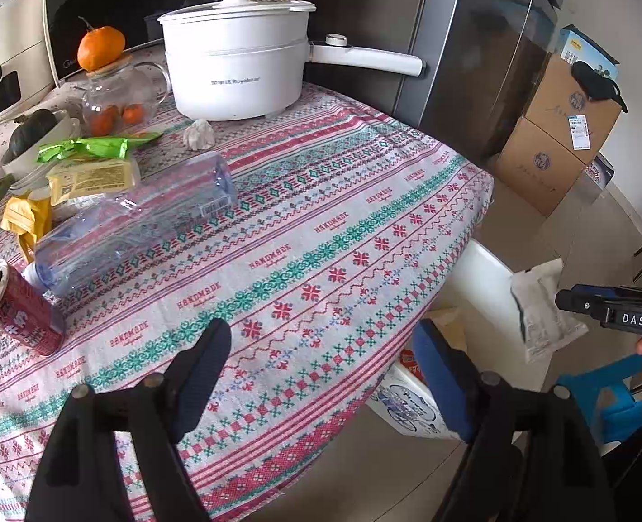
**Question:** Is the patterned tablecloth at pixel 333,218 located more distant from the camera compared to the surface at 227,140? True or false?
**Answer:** False

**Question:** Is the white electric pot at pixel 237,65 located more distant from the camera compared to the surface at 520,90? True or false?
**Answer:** False

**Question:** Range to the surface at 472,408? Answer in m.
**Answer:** I'd say 0.06 m.

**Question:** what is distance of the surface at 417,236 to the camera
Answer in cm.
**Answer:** Around 27 cm.

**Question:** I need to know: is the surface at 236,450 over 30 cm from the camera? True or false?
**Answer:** False

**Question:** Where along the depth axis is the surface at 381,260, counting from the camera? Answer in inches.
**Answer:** Around 10 in.

